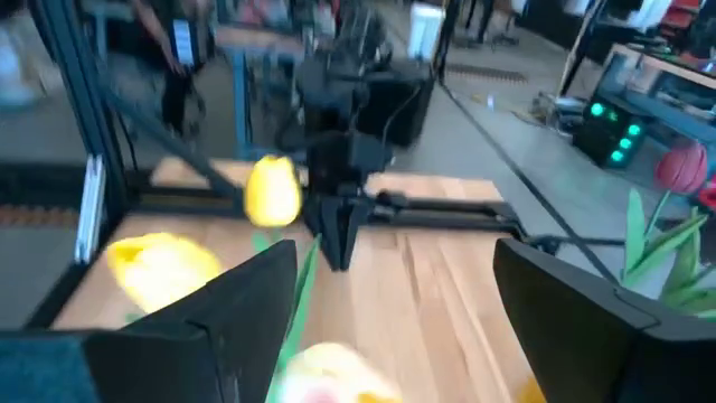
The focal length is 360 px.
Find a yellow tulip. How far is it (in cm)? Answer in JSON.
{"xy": [272, 191], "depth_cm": 22.7}
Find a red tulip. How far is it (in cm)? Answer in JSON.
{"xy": [682, 163], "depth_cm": 31.6}
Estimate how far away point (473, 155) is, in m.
2.92
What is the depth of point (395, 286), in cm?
58.1
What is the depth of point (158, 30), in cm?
175.0
